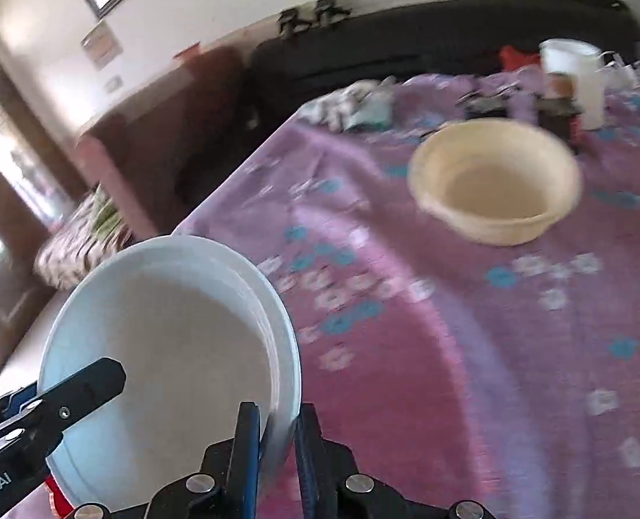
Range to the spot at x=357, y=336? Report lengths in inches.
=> 9.9 inches
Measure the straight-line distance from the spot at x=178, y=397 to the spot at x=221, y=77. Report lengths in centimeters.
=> 175.8 centimeters
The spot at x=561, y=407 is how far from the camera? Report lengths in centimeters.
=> 16.2 centimeters
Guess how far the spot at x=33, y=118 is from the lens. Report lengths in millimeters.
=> 2291 millimeters
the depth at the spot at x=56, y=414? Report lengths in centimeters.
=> 10.6 centimeters
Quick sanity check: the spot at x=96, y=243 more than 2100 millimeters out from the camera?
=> No
